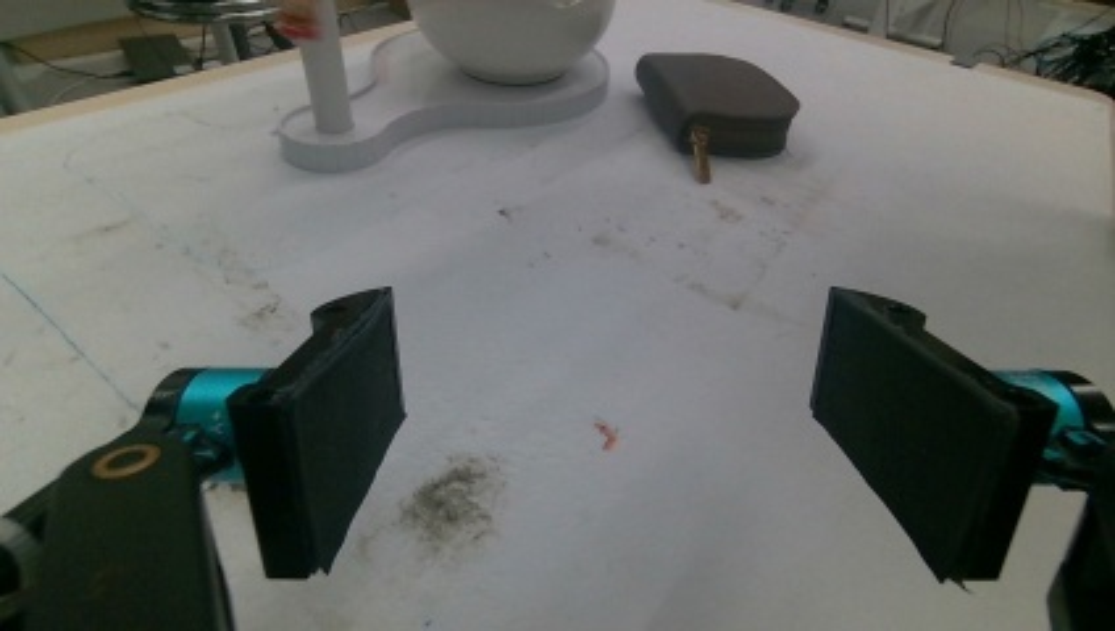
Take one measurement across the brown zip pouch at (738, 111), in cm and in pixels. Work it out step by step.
Real span ≈ 8.8 cm
Opposite edges: (650, 111), (795, 111)
Span in pixels = 795 - 650 = 145 px
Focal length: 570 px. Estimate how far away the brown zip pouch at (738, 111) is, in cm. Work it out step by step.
Distance from the camera = focal length * real span / span in pixels = 570 * 8.8 / 145 = 34.6 cm
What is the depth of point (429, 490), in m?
0.17
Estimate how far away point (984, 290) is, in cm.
27.0
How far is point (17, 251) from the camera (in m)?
0.24
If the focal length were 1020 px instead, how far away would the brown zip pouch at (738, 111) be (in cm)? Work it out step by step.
Distance from the camera = focal length * real span / span in pixels = 1020 * 8.8 / 145 = 61.9 cm
